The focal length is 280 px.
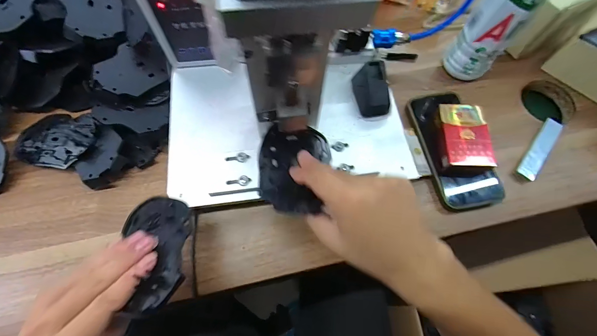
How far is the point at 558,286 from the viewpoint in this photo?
0.803m

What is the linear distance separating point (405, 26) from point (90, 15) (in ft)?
1.624

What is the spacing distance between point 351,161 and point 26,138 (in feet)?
1.432

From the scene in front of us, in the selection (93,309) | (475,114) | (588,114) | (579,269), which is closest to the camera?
(93,309)

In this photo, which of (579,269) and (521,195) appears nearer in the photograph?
(521,195)

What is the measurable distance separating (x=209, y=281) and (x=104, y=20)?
0.386 meters

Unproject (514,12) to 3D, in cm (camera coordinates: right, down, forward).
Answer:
(25.5, -18.3, 32.9)

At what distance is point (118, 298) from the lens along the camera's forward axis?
0.730 feet

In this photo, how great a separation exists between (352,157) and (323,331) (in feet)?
1.333

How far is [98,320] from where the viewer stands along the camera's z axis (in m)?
0.213

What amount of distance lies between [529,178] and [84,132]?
57.9 centimetres

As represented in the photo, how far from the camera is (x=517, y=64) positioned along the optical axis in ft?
1.468

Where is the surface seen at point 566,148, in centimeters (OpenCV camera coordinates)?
(36.3, -2.6, 37.8)

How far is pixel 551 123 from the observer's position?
1.310 feet

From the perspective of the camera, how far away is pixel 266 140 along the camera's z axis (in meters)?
0.308

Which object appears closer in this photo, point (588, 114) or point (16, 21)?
point (16, 21)

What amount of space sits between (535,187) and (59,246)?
1.954 ft

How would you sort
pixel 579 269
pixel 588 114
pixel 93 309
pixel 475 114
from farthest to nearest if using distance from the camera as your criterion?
pixel 579 269
pixel 588 114
pixel 475 114
pixel 93 309

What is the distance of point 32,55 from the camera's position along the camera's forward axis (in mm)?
366

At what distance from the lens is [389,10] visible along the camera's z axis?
49.2 centimetres

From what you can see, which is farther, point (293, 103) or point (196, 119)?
point (196, 119)

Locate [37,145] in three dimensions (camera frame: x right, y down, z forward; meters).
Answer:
(-0.346, -0.030, 0.369)

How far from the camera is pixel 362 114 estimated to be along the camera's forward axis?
379 millimetres
